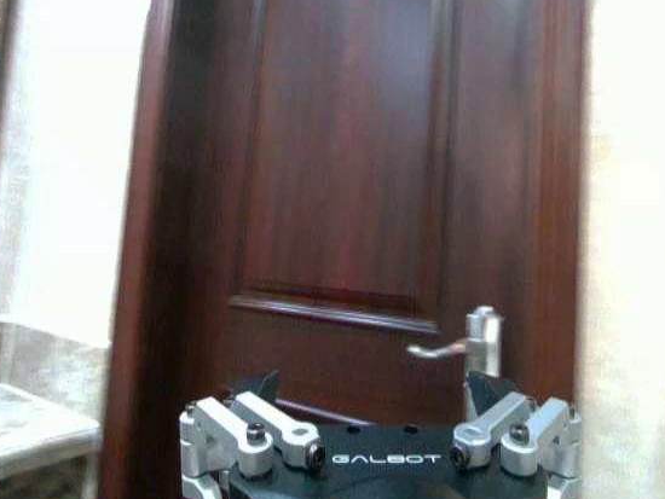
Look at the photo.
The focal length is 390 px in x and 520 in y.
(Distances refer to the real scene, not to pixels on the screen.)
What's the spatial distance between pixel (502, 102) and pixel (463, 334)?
10.7 inches
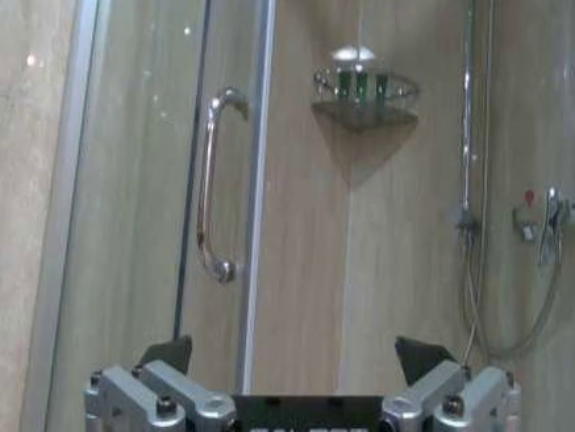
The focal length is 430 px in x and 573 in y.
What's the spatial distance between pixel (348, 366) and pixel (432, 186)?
17.6 inches
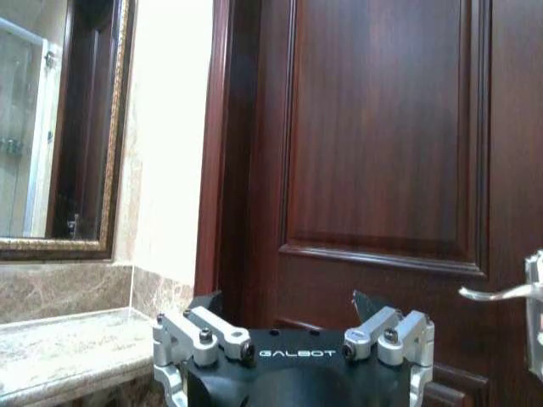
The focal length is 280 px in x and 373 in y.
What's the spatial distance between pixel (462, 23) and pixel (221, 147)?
21.8 inches
